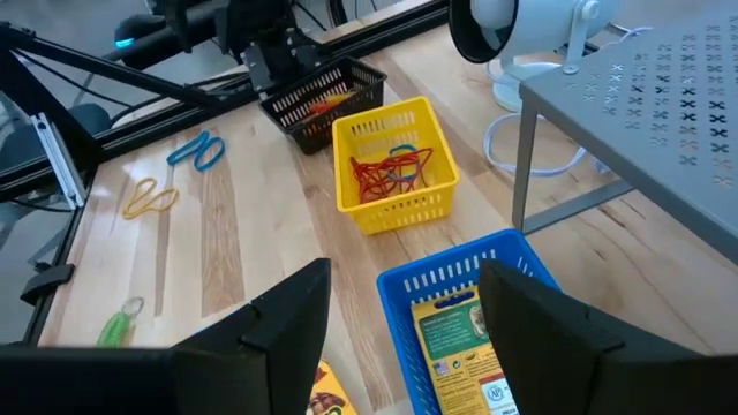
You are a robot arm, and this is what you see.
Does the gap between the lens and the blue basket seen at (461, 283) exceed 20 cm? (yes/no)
yes
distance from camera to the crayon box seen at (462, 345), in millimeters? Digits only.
268
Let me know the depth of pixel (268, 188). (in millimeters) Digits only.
485
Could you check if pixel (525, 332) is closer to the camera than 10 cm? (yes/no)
yes
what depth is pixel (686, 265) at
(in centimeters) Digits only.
29.1
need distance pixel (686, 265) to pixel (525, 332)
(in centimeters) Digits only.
30.2
